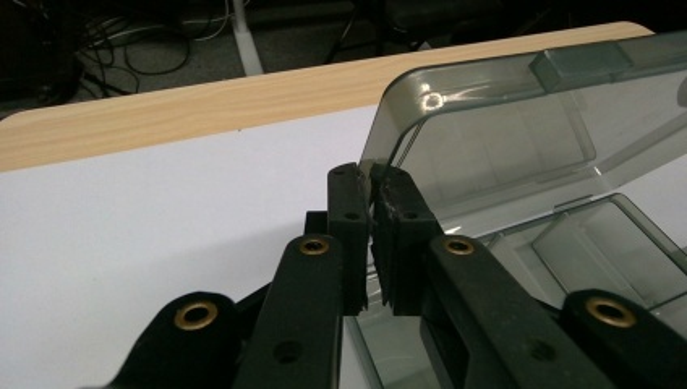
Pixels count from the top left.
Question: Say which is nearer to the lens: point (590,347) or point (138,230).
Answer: Point (590,347)

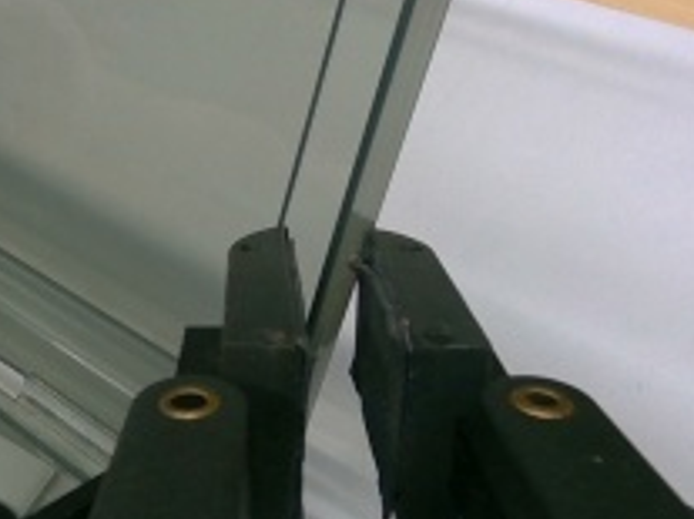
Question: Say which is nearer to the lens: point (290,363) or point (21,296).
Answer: Point (290,363)

